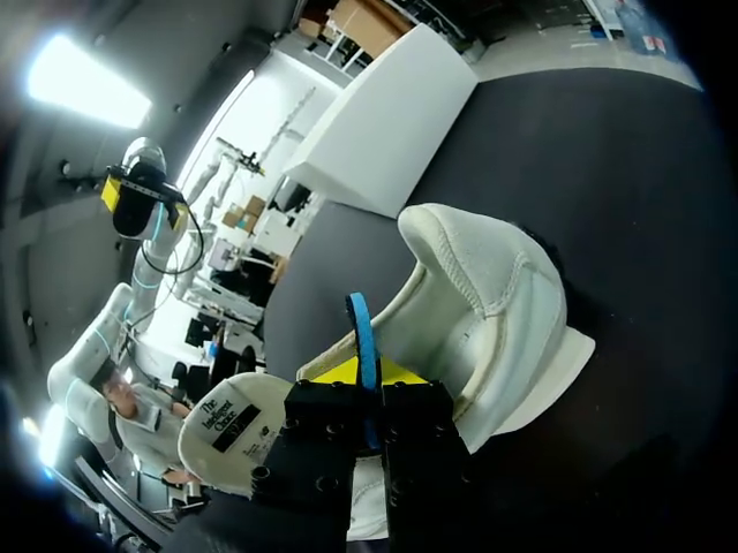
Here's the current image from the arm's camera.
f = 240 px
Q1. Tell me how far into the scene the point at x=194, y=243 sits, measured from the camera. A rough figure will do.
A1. I'd say 139 cm.

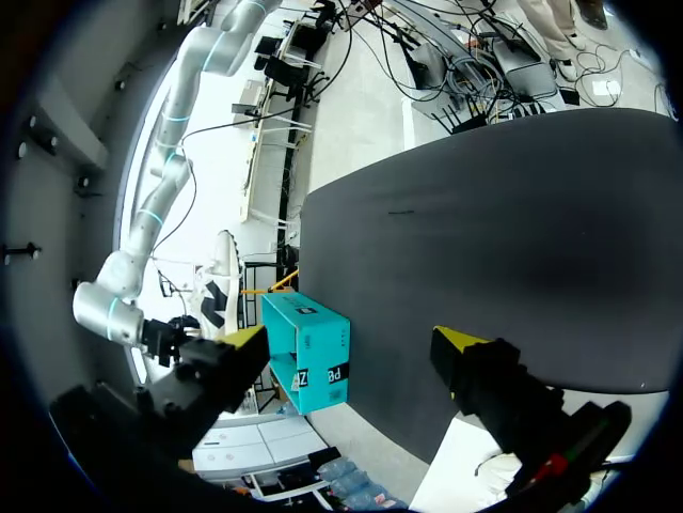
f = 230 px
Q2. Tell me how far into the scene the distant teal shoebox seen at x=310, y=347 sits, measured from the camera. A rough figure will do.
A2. I'd say 52 cm.

